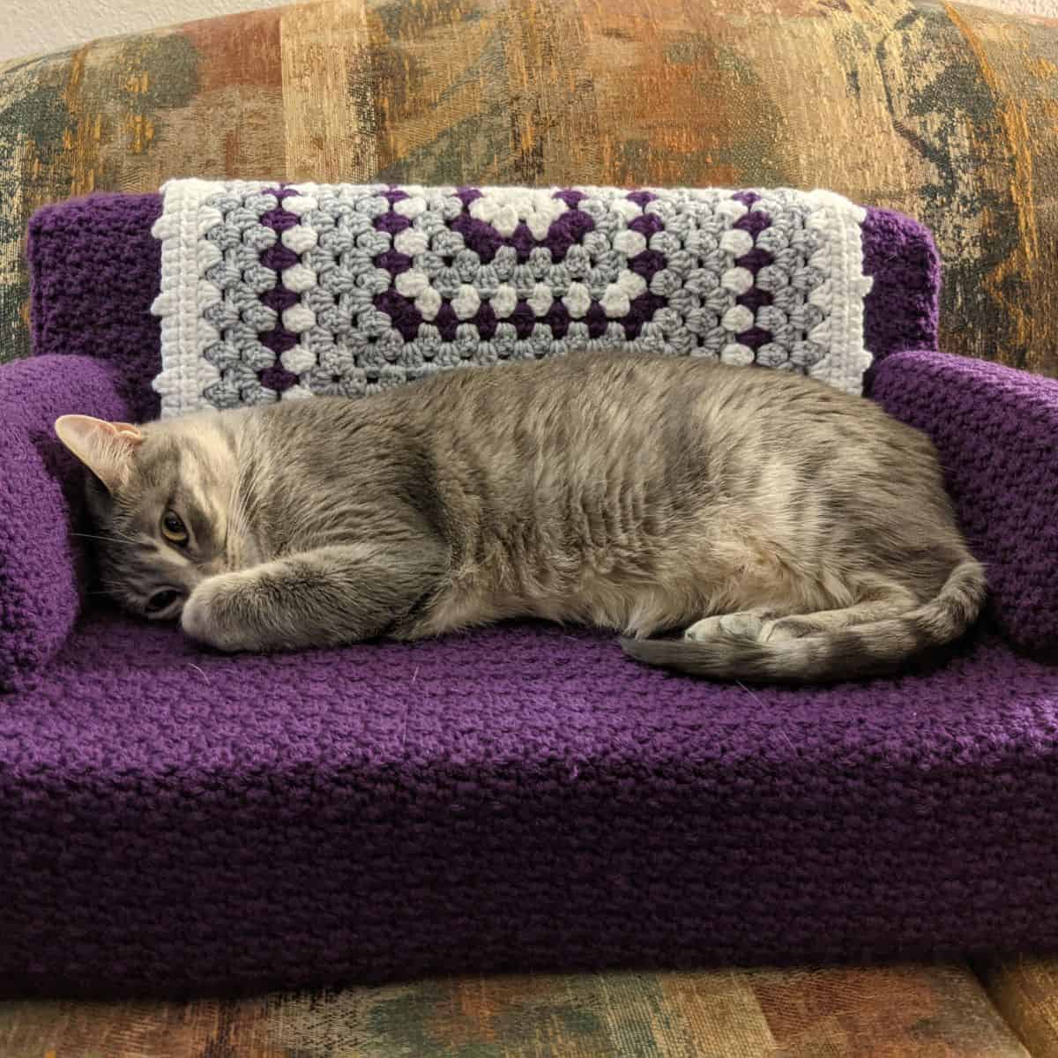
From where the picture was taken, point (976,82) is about 36 inches away.
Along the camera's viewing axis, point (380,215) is 33 inches out.
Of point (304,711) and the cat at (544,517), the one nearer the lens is point (304,711).
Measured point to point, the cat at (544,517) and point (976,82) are 16 inches apart.
